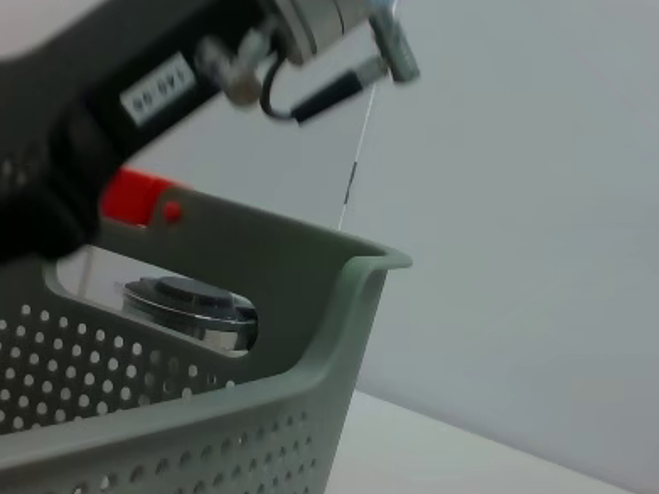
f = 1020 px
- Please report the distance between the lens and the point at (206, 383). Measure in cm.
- The depth is 43.5 cm.
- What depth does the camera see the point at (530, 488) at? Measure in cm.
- Approximately 80.8 cm.
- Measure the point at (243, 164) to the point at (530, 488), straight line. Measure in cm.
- Roughly 43.0 cm.
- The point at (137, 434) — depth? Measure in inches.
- Its depth is about 8.9 in.
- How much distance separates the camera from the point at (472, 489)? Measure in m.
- 0.769 m, roughly.
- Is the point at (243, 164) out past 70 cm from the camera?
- Yes
